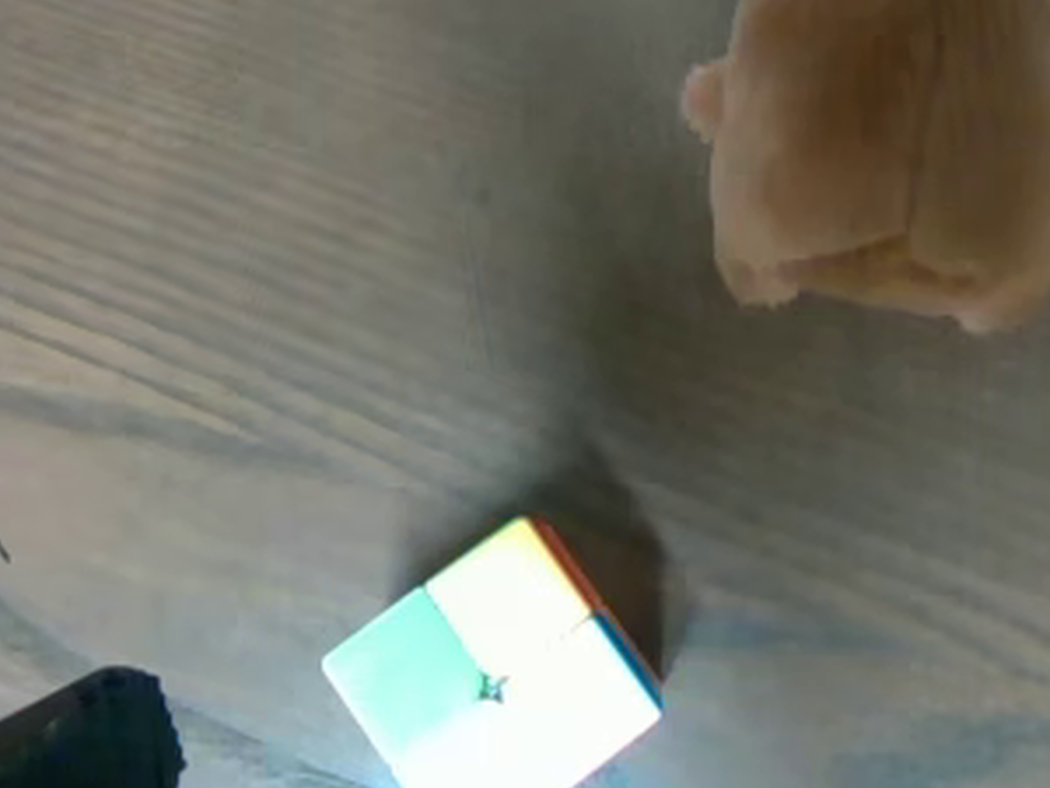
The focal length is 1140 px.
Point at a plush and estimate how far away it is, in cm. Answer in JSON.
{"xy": [883, 106], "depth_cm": 22.7}
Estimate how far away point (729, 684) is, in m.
0.276
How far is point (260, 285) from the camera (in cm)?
29.1
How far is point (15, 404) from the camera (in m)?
0.283
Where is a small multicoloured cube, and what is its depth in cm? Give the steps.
Pixel: (495, 681)
Endpoints: (390, 766), (606, 611)
Apparent span = √((606 - 390)² + (766 - 611)²) = 266 px
Real span ≈ 5.1 cm
Depth = focal length × real span / apparent span = 1140 × 5.1 / 266 = 21.9 cm
